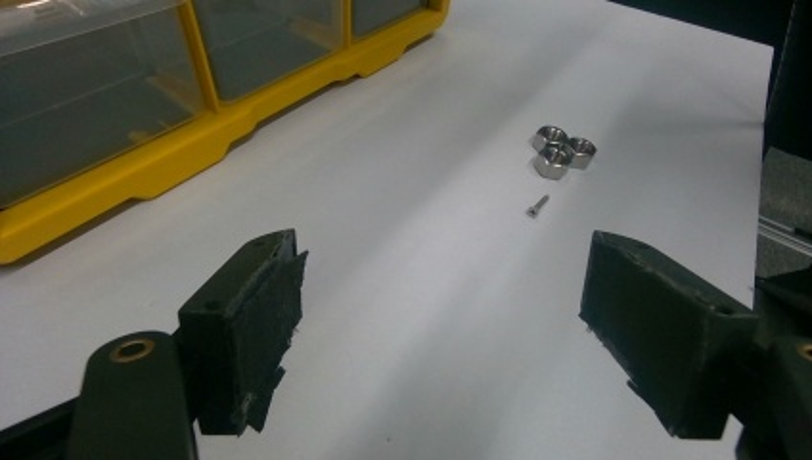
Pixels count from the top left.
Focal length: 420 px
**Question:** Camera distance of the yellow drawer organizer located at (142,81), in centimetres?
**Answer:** The yellow drawer organizer located at (142,81) sits about 21.3 cm away.

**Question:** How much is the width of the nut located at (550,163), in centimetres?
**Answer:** Just about 2.0 cm.

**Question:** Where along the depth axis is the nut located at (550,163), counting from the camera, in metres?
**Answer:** Around 0.278 m.

